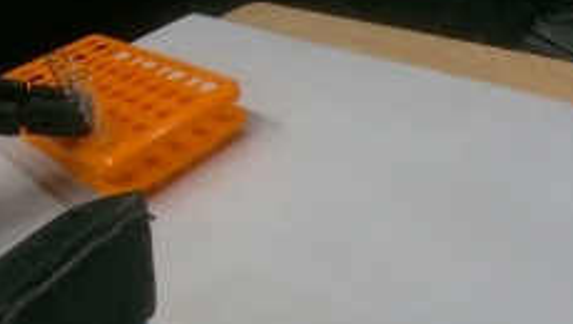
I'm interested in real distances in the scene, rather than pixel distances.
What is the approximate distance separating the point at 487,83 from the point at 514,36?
1.466 m

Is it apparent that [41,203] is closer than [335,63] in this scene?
Yes

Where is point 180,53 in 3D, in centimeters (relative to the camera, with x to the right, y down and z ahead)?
(-11.4, -11.9, 62.4)

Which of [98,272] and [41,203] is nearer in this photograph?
[98,272]

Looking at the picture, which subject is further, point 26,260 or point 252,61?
point 252,61

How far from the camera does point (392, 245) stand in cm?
31.6

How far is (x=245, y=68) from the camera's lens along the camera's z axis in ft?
1.829

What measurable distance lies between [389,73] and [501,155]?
0.157 meters

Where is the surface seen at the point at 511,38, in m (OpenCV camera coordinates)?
(0.763, -0.419, 1.760)

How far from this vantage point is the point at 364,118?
1.420 ft

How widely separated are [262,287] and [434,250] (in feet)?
0.334

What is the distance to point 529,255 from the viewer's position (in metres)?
0.283

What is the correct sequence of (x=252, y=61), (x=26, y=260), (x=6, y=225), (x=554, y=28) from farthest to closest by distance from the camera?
(x=554, y=28) → (x=252, y=61) → (x=6, y=225) → (x=26, y=260)

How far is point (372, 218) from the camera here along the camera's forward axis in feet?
1.112

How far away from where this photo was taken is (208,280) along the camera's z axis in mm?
330

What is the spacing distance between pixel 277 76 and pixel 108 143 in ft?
0.623

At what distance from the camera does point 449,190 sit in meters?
0.341

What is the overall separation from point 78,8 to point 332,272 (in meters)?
1.064

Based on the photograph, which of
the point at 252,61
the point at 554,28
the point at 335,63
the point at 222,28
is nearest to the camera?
the point at 335,63

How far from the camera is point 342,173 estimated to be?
15.12 inches

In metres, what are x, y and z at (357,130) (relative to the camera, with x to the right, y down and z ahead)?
(0.057, -0.024, 0.422)

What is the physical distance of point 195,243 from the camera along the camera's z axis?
361mm

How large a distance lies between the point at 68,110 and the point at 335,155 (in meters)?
0.183
